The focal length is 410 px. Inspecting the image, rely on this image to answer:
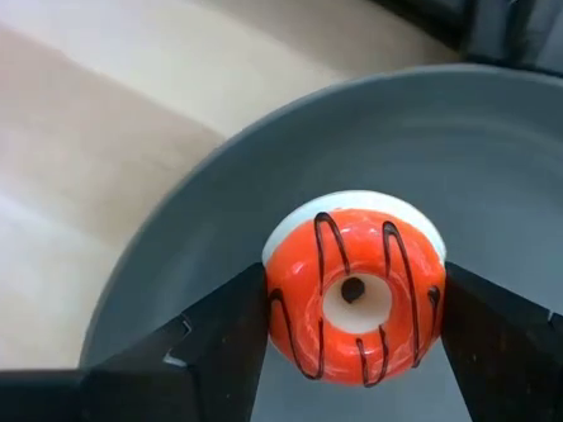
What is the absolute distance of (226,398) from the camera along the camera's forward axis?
7.0 centimetres

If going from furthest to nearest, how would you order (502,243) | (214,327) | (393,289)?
(502,243)
(393,289)
(214,327)

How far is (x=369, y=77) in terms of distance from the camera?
9.7 cm

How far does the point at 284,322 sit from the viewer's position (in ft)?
0.313

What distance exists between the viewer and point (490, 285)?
8.5 cm

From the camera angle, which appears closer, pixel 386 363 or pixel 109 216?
pixel 386 363

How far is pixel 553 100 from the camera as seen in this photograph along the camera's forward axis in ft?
0.317

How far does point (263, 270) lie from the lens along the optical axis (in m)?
0.100

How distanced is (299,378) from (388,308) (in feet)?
0.150

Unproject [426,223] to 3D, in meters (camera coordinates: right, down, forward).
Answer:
(0.035, 0.003, 0.096)

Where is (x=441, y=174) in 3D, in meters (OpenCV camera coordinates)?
(0.047, -0.011, 0.116)

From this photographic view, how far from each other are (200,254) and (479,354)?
7.5 centimetres

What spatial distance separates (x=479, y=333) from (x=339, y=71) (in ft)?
0.262

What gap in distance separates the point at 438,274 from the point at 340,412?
6.2 centimetres

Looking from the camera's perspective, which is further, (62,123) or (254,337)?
(62,123)

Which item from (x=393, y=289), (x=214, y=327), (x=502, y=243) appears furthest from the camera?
(x=502, y=243)

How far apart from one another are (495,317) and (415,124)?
0.057 metres

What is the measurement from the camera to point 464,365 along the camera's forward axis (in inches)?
3.32

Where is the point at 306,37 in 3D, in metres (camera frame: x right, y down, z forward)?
(0.007, -0.050, 0.118)

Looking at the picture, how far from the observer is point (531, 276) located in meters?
0.119

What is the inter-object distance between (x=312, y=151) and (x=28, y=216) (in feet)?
0.280

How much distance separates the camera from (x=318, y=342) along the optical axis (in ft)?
0.312

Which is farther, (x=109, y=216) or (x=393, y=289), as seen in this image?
(x=109, y=216)
